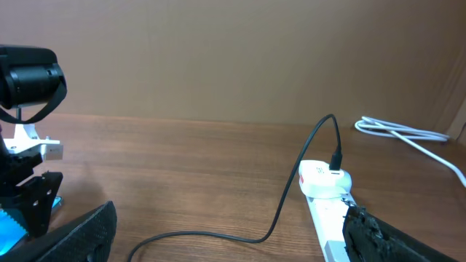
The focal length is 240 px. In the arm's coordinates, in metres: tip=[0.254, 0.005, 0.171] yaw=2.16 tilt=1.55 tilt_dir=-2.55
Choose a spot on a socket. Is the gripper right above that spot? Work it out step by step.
Socket: pixel (325, 181)
Where the gripper would land: below the image
Offset right in the image: about 0.137 m
Offset up in the image: about 0.198 m
Image right, in the arm's axes = (cos(yaw), sin(yaw)) = (cos(2.16), sin(2.16)) = (-0.556, 0.831)
Image up, in the arm's axes = (-sin(yaw), cos(yaw)) = (-0.831, -0.556)
Move = offset right * image right + offset up * image up = 0.137 * (-0.556, 0.831) + 0.198 * (-0.831, -0.556) = (-0.241, 0.004) m
Target = tip + move = (0.254, 0.005) + (-0.241, 0.004) = (0.013, 0.009) m
Length of the move = sqrt((-0.241)^2 + 0.004^2) = 0.241 m
Lined up (within 0.02 m)? 0.241 >= 0.02, so no
